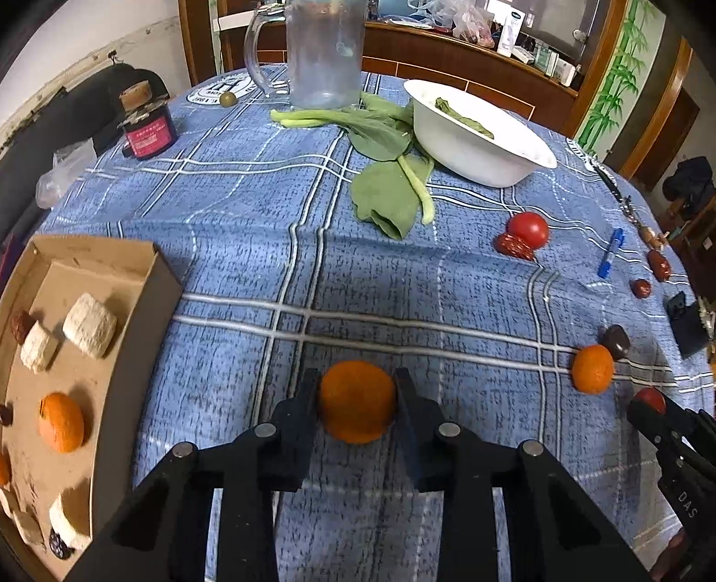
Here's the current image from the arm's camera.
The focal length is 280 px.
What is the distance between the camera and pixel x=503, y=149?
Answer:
15.9 centimetres
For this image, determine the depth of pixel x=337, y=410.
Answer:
9.8 centimetres
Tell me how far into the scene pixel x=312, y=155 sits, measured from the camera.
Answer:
21.2 centimetres
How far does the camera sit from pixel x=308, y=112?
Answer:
23.8 centimetres
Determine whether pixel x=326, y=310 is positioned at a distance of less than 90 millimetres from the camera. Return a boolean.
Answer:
false
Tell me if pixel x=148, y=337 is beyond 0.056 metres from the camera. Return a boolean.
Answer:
true
